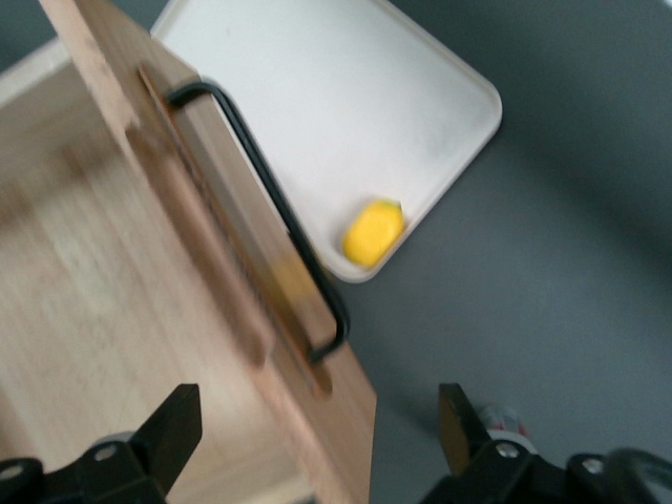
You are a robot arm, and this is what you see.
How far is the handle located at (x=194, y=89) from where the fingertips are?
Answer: Approx. 15.4 centimetres
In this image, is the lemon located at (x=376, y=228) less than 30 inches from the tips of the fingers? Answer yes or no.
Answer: Yes
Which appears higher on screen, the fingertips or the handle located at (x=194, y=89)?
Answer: The handle located at (x=194, y=89)
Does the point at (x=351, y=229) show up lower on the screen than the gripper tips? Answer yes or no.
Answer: No
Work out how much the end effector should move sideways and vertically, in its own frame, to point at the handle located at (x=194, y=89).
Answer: Left by 6.3 centimetres and up by 12.7 centimetres
